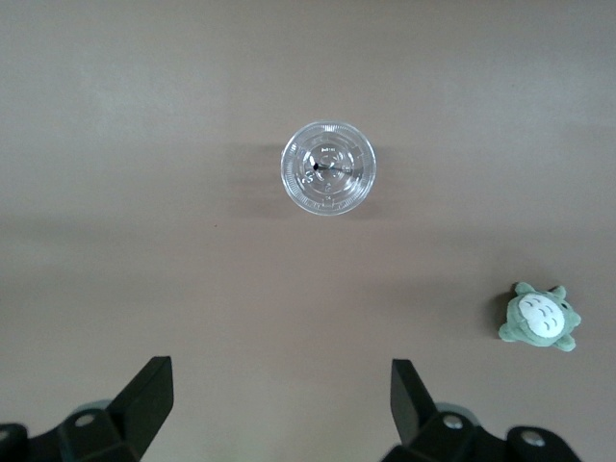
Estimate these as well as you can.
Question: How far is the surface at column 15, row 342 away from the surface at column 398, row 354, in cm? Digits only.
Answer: 61.0

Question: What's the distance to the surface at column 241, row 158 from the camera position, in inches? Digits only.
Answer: 20.6

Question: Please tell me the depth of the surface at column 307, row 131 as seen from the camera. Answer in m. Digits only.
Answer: 0.376

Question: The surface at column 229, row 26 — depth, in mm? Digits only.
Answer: 487

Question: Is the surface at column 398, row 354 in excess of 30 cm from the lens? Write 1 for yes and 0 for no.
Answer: 1

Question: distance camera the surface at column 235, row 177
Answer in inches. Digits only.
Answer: 20.9

